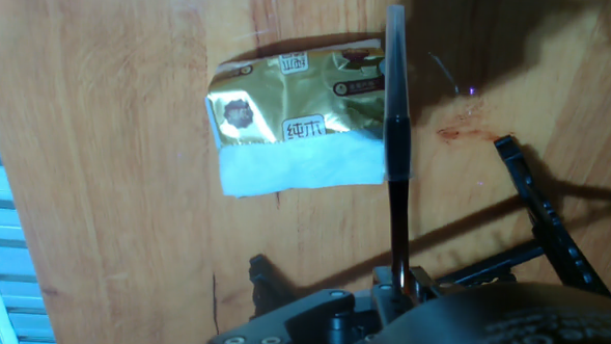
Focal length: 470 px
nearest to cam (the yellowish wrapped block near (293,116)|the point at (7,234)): the yellowish wrapped block near (293,116)
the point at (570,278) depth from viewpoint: 30.6 cm
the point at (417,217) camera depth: 42.1 cm
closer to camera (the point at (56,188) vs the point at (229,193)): the point at (229,193)
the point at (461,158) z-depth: 38.7 cm
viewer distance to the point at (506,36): 33.1 cm
